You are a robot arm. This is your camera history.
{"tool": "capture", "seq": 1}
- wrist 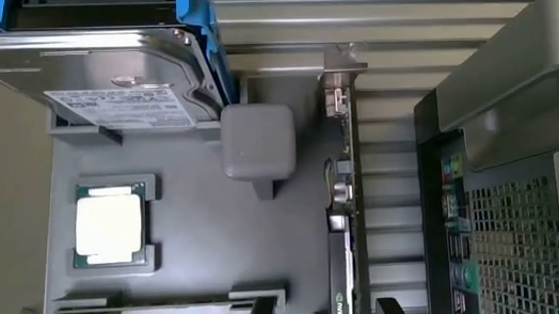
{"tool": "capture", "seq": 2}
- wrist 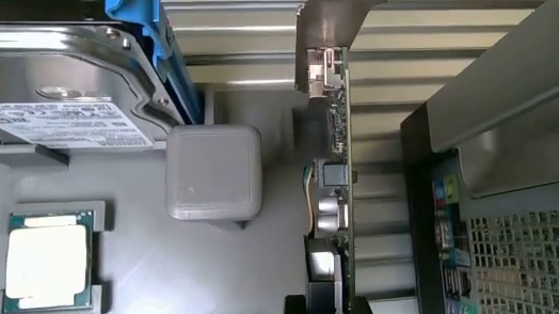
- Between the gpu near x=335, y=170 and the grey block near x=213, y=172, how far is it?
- approx. 1.6 inches
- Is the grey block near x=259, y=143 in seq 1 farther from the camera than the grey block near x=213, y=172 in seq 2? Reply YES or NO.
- YES
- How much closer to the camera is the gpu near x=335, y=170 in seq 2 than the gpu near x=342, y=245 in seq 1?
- 3.1 inches
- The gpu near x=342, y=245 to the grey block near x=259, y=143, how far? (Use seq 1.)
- approx. 3.4 inches
